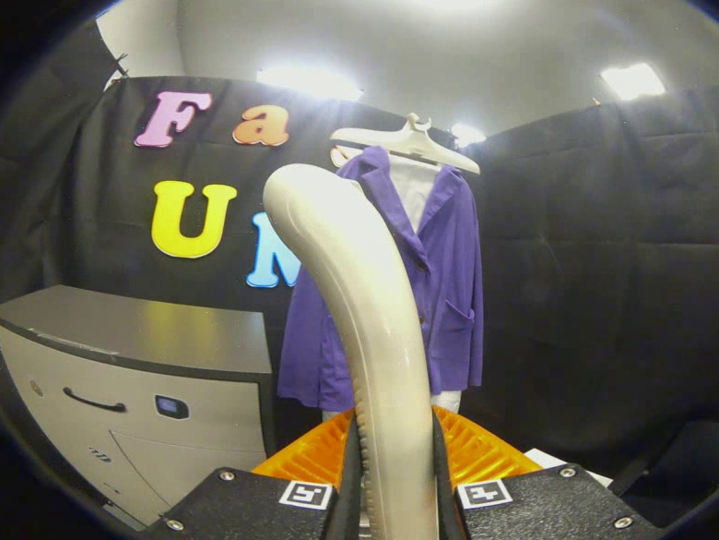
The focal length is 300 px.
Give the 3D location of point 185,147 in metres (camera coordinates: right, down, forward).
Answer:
(-0.665, -0.523, 0.908)

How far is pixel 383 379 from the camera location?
104 millimetres

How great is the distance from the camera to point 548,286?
0.862m

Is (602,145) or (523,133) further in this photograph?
(523,133)

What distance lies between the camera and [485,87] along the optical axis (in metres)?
1.863

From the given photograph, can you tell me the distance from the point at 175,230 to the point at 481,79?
2443 millimetres

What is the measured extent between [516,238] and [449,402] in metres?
0.754

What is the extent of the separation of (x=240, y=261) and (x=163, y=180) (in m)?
0.463

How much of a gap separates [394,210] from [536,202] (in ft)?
2.328

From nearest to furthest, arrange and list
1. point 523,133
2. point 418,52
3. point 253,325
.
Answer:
1. point 253,325
2. point 523,133
3. point 418,52

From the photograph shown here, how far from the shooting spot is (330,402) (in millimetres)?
522

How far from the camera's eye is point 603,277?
67.5cm

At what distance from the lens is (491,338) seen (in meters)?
1.061

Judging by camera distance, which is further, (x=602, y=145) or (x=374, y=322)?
(x=602, y=145)

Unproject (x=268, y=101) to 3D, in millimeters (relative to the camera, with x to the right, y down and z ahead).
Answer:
(-408, -815, 1053)

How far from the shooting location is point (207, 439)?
0.316 metres

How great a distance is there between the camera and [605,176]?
68.3cm

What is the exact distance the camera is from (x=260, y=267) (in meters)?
1.056

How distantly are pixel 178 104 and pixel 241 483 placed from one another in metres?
1.349

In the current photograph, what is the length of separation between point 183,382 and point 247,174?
0.938 m

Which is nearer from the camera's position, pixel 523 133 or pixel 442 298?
pixel 442 298

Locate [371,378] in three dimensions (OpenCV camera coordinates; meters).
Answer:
(0.004, 0.046, 0.105)

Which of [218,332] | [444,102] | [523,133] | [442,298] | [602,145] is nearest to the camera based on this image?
[218,332]
